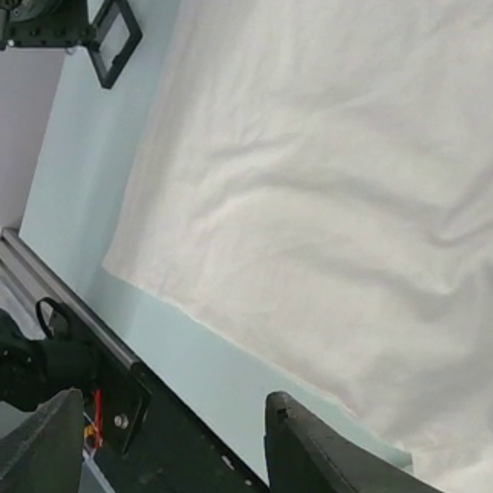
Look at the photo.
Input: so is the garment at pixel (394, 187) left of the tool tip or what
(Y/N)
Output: N.
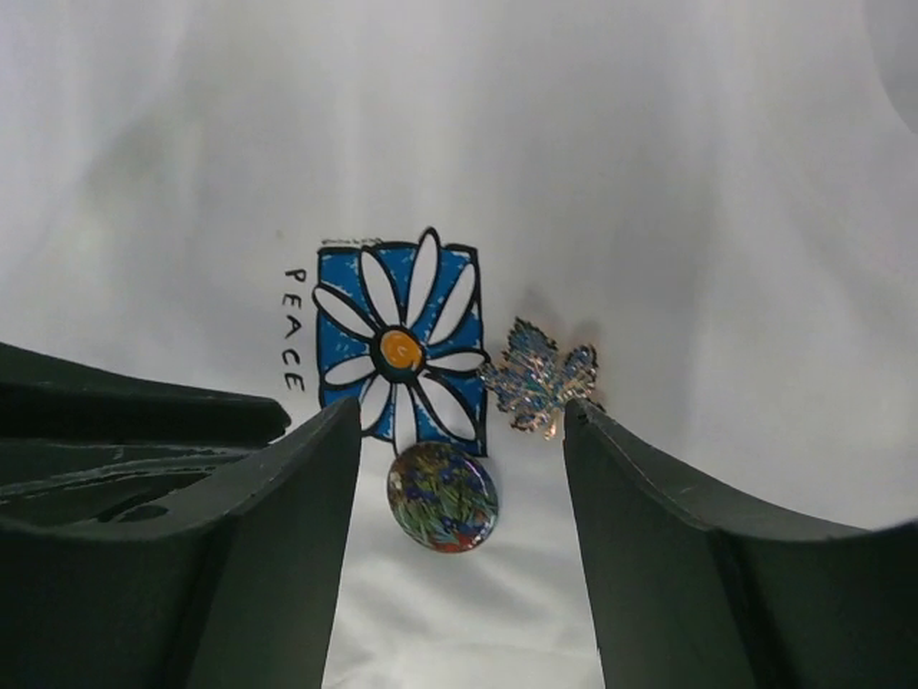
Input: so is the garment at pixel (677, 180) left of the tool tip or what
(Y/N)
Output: N.
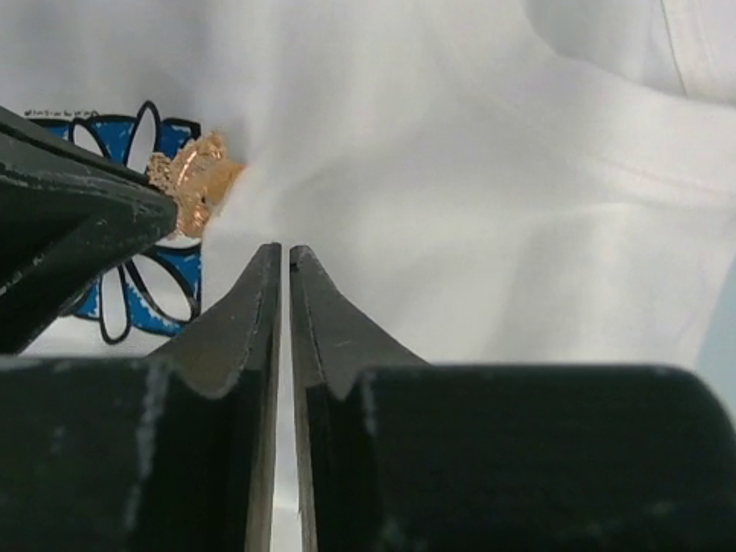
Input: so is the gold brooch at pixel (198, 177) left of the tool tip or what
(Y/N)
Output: Y.
